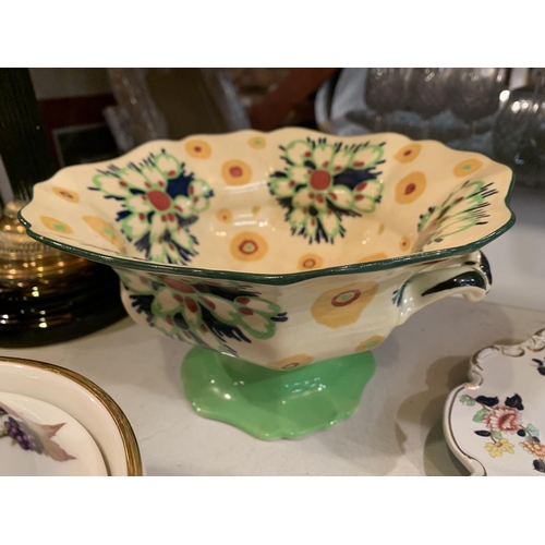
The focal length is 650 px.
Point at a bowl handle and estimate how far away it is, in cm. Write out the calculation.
Position in the image: (445, 283)
Edges: (396, 301), (489, 267)
Size in pixels = √((489 − 396)² + (301 − 267)²) = 99 px
Actual size ≈ 5.1 cm
Distance = focal length × actual size ÷ size in pixels = 650 × 5.1 ÷ 99 = 33.5 cm
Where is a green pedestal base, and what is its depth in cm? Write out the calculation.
Position in the image: (276, 392)
Edges: (184, 390), (361, 395)
Size in pixels = √((361 − 184)² + (395 − 390)²) = 177 px
Actual size ≈ 10.4 cm
Distance = focal length × actual size ÷ size in pixels = 650 × 10.4 ÷ 177 = 38.2 cm
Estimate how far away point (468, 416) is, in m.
0.345
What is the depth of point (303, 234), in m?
0.445
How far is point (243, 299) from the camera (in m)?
0.299
